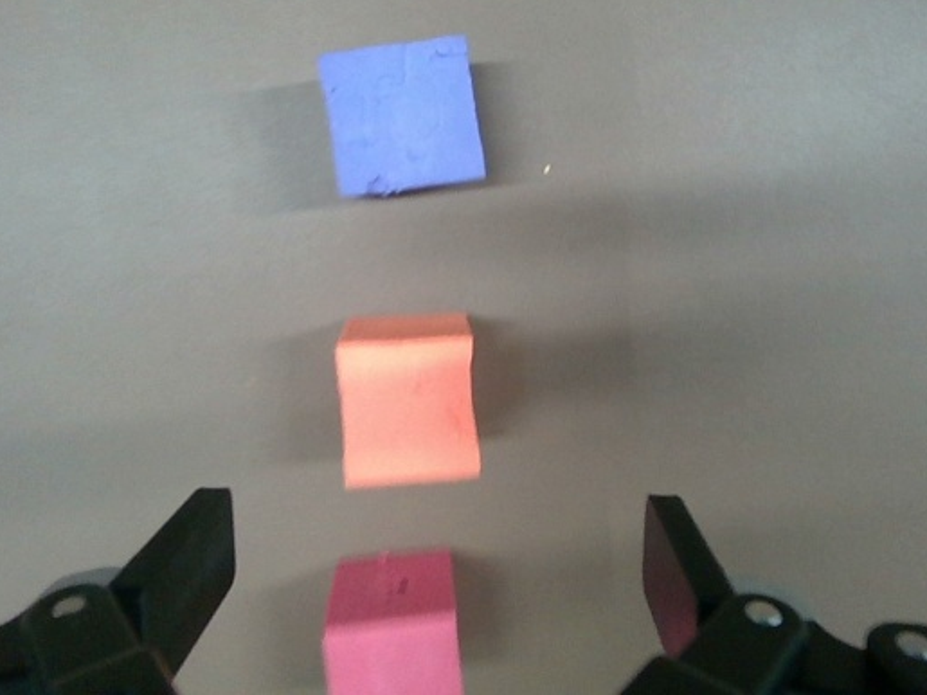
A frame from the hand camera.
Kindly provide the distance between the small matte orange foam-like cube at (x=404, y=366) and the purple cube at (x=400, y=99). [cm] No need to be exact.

It's about 11 cm.

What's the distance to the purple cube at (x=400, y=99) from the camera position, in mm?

I'd estimate 286 mm.

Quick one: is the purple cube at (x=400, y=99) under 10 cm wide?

yes

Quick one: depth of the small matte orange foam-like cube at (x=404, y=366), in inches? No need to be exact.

12 in or so.

